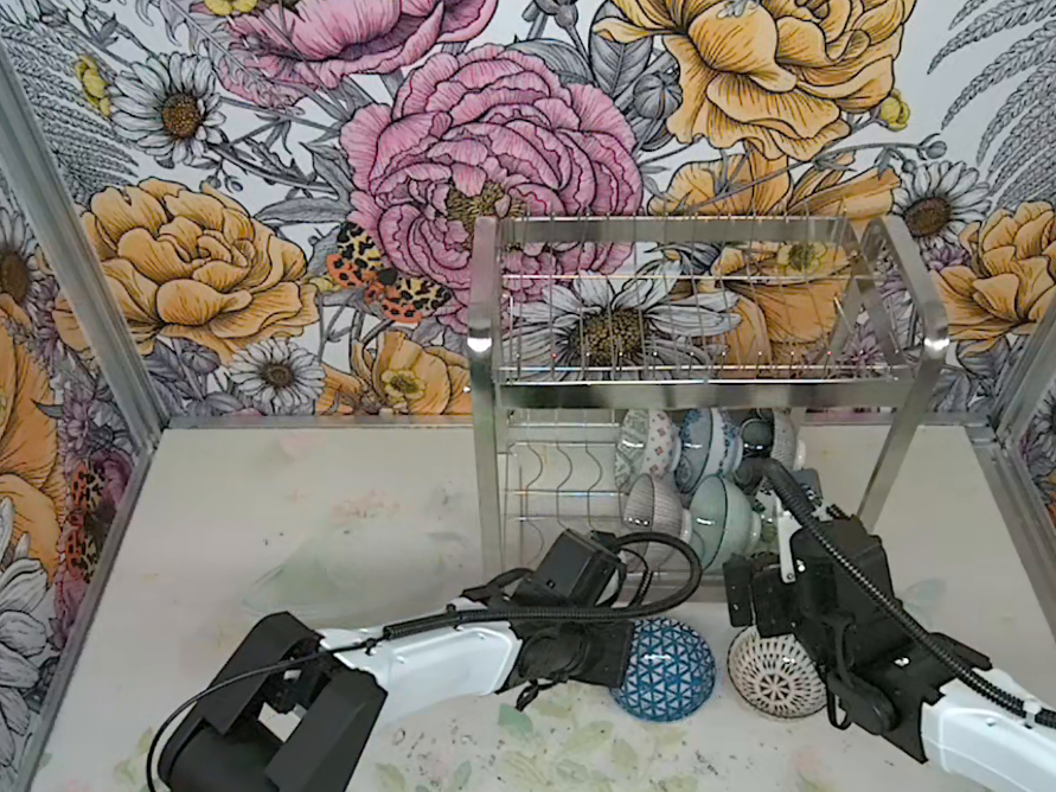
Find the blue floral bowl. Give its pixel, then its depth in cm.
(701, 427), 113.5 cm
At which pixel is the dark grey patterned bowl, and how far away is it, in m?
(754, 439), 1.141 m
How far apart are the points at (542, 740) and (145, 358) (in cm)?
71.6
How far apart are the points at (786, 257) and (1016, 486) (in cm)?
47.0
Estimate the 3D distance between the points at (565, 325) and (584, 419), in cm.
12.3
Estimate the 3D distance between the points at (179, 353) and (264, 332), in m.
0.123
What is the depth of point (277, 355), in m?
1.176
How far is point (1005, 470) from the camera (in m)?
1.231
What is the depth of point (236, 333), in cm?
114.8
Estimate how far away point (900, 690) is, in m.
0.607
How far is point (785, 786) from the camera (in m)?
0.918
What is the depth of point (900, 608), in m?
0.662
